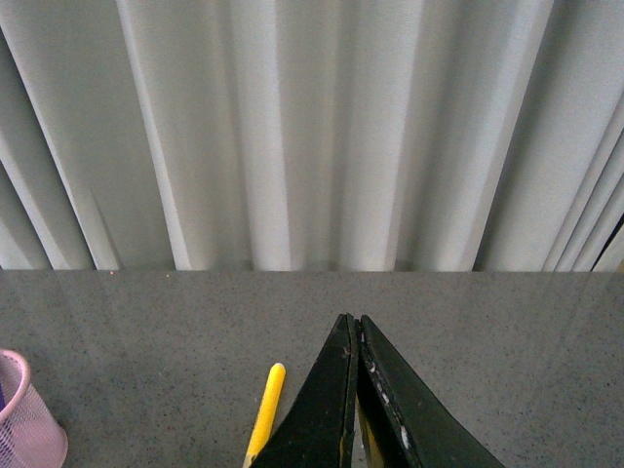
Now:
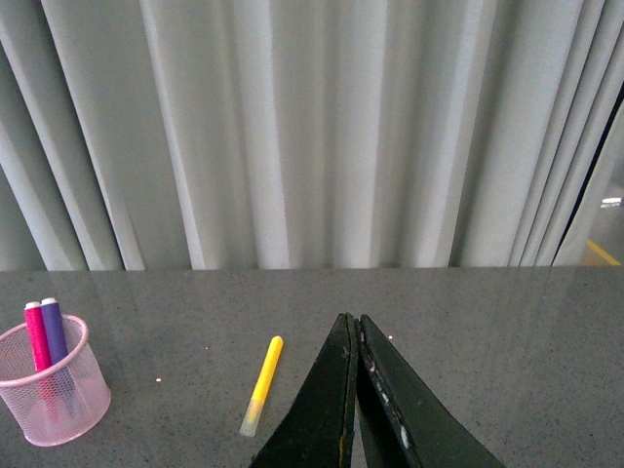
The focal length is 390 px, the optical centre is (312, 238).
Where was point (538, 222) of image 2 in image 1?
[583, 223]
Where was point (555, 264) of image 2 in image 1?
[593, 271]
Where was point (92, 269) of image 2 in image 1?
[55, 268]
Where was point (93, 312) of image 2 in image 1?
[53, 325]
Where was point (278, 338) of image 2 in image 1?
[279, 366]
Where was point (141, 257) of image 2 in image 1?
[115, 255]
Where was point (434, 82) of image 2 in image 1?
[475, 51]
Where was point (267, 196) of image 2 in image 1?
[265, 187]
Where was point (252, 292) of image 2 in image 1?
[246, 301]
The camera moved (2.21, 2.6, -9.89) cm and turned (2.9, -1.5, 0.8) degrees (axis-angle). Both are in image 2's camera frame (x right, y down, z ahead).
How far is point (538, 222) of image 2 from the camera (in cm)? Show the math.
Match in image 1: (583, 223)
Lens distortion: small
Corrected for the turn = (583, 223) rotated by (-2.9, 1.5, -0.8) degrees = (598, 239)
Parallax in x = 598 - 538 = 60 px
Pixels from centre = 598 - 312 = 286 px
Depth = (focal length * move right - pixels from centre * move ahead) / parallax = (390 * 2.21 - 286 * (-9.89)) / 60 = (861.9 - (-2828.54)) / 60 = 3690.44 / 60 = 61.5 cm
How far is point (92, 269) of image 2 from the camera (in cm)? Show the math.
Match in image 1: (55, 268)
Lens distortion: small
Corrected for the turn = (55, 268) rotated by (-2.9, 1.5, -0.8) degrees = (69, 291)
Parallax in x = 69 - 92 = -23 px
Pixels from centre = 69 - 312 = -243 px
Depth = (focal length * move right - pixels from centre * move ahead) / parallax = (390 * 2.21 - (-243) * (-9.89)) / (-23) = (861.9 - 2403.27) / (-23) = -1541.37 / (-23) = 67.0 cm
